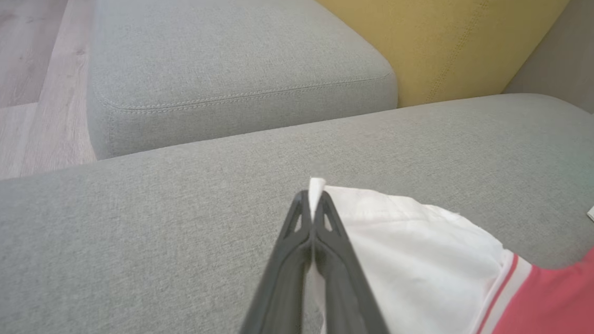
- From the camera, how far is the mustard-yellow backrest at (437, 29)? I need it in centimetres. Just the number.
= 48.0
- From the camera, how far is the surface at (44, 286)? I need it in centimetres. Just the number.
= 15.7
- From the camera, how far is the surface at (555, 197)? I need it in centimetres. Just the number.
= 24.6
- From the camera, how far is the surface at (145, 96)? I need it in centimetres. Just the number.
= 35.9
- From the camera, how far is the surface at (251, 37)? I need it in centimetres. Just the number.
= 46.1
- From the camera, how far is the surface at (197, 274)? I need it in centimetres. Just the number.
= 16.9
